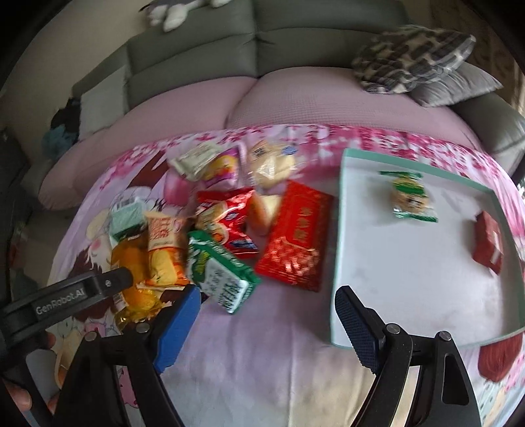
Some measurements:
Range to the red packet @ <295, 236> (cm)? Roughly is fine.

18 cm

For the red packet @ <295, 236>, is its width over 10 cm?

No

